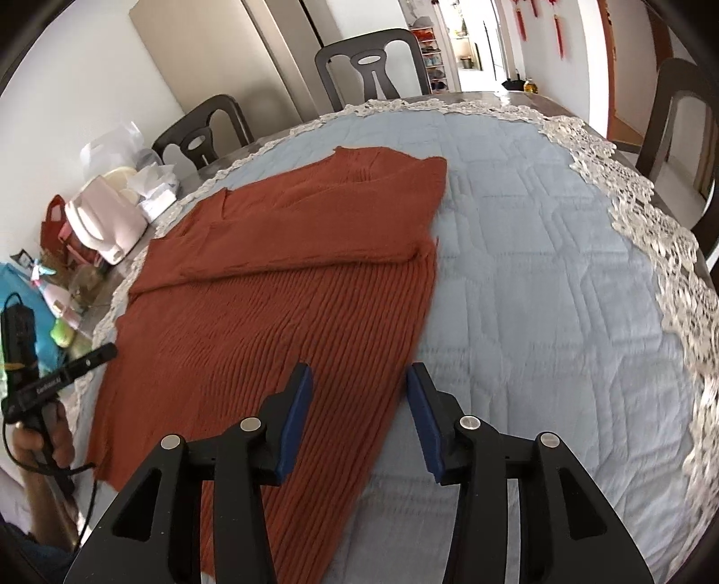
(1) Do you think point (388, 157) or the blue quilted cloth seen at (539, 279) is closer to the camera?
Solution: The blue quilted cloth seen at (539, 279).
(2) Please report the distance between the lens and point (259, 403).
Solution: 127 millimetres.
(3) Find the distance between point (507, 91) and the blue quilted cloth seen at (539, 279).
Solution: 475 millimetres.
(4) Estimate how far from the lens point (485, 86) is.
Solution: 2501 millimetres.
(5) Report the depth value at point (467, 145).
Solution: 233 millimetres.
